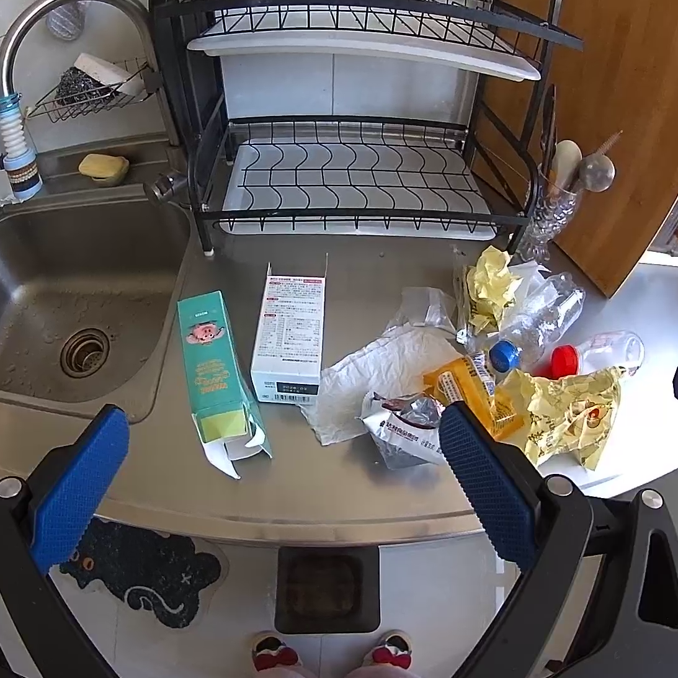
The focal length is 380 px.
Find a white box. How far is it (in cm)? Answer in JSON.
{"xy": [288, 340], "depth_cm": 33.3}
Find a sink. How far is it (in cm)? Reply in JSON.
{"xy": [38, 314], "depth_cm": 72.9}
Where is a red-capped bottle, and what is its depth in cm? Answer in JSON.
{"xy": [597, 356], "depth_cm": 35.6}
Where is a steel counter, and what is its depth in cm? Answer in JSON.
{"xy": [348, 495], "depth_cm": 29.8}
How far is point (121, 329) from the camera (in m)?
0.70
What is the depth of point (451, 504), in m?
0.28
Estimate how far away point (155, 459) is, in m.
0.32
